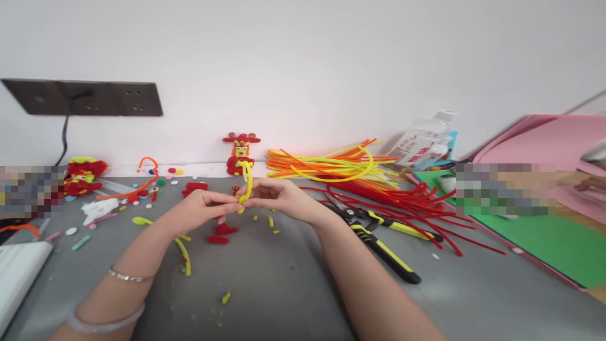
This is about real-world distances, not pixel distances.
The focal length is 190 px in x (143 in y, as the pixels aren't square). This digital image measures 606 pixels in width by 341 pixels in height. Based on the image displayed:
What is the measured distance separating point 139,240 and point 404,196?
51.1 cm

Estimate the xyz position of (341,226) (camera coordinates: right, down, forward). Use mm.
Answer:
(44, 96, 300)

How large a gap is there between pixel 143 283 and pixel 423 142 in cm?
61.3

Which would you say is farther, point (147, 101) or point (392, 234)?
point (392, 234)

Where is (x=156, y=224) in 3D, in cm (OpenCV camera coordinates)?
(-18.5, 9.8, 21.2)

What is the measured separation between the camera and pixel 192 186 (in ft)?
1.168

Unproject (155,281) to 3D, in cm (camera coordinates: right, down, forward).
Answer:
(-19.8, 20.9, 23.5)

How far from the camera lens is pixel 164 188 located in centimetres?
35.0

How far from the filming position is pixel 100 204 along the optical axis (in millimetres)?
254

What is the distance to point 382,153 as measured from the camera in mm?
639

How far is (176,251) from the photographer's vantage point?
26.6 cm

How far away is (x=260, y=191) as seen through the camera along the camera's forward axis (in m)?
0.336

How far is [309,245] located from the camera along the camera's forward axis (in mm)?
357

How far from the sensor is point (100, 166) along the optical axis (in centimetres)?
31.1

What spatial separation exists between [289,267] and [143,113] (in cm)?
44.1

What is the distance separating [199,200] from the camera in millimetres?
255

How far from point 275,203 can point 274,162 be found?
216 millimetres

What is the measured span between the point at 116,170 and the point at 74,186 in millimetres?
110

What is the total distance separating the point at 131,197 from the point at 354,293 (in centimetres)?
39.9
